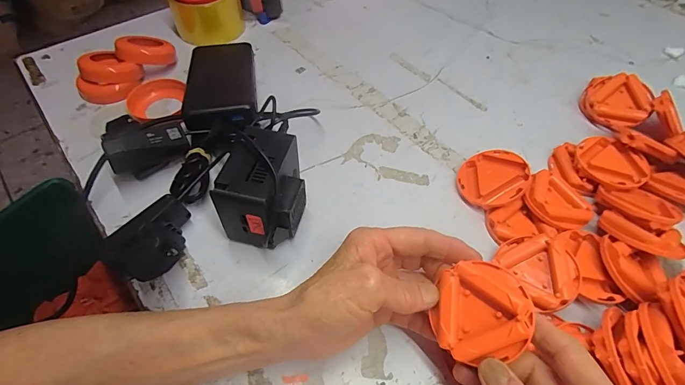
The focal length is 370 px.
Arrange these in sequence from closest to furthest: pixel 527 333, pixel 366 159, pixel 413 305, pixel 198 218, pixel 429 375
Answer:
pixel 527 333, pixel 413 305, pixel 429 375, pixel 198 218, pixel 366 159

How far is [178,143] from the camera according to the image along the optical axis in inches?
13.99

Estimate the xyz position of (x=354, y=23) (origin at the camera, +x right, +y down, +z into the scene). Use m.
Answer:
(0.018, -0.249, 0.547)

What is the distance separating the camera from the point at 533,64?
1.603 feet

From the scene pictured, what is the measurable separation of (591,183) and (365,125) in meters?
0.233

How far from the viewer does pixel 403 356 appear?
27.6 centimetres

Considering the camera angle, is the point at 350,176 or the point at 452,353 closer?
the point at 452,353

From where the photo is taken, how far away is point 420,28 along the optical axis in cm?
52.9

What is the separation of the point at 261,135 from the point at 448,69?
294 mm

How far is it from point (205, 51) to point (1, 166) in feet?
4.947

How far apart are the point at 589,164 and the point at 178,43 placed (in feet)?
1.688

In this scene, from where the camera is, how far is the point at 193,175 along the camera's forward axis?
330 millimetres

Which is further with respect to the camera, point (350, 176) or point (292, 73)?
point (292, 73)

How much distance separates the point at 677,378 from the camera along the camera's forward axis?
0.238 meters

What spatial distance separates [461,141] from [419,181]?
0.079 meters

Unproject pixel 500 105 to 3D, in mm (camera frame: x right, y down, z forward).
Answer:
(189, -104, 443)

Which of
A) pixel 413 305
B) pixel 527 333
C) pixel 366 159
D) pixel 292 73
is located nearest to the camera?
pixel 527 333

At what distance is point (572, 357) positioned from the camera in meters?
0.203

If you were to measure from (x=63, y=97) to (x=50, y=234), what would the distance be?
1.770 ft

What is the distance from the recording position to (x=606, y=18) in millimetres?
568

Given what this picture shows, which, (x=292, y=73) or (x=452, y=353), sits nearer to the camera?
(x=452, y=353)

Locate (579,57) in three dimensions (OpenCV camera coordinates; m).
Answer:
(0.320, -0.182, 0.500)

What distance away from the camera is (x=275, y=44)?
20.32 inches
